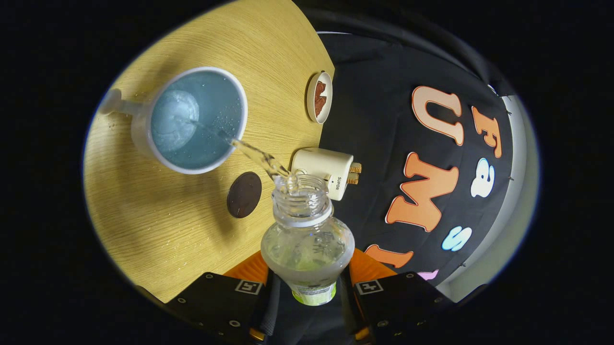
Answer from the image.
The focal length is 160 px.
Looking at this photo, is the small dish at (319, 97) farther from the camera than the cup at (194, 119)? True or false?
True.
